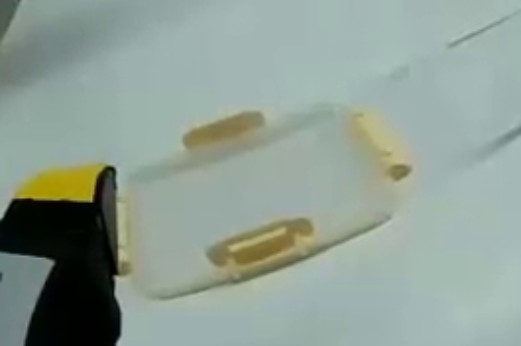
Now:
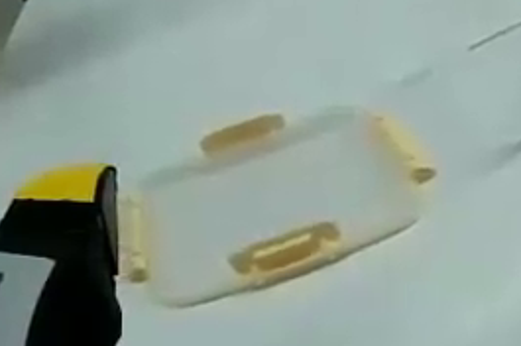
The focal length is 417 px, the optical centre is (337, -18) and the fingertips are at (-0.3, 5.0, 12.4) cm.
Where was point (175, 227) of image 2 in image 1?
[159, 222]
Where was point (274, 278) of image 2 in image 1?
[250, 271]
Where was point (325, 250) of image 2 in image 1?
[299, 245]
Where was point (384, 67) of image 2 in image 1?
[367, 64]
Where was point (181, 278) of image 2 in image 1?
[163, 271]
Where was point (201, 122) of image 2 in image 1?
[183, 119]
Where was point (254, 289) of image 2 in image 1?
[232, 283]
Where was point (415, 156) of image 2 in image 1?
[392, 152]
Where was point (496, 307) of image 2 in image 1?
[489, 305]
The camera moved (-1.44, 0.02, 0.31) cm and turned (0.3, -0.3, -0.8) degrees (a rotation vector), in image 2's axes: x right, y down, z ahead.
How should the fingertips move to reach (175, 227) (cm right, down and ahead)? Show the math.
Same point in image 1: (159, 222)
Lens distortion: too large to triangulate
Estimated depth ~ 22.5 cm
Right of the camera ~ -10.7 cm
Down from the camera ~ 16.2 cm
From the fingertips = (right, down, depth) - fingertips = (-10.7, 16.2, 22.5) - (-0.3, 5.0, 12.4) = (-10.4, 11.2, 10.1) cm
Is that point where the fingertips would close? no
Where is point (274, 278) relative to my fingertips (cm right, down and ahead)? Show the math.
Same point in image 1: (250, 271)
Lens distortion: too large to triangulate
Estimated depth ~ 18.5 cm
Right of the camera ~ -3.5 cm
Down from the camera ~ 16.3 cm
From the fingertips = (right, down, depth) - fingertips = (-3.5, 16.3, 18.5) - (-0.3, 5.0, 12.4) = (-3.2, 11.3, 6.1) cm
Is that point where the fingertips would close? no
